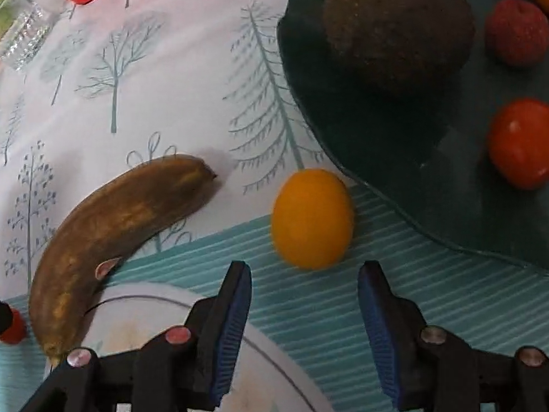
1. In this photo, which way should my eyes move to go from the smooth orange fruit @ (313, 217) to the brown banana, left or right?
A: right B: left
B
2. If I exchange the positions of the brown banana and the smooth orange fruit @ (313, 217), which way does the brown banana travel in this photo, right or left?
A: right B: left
A
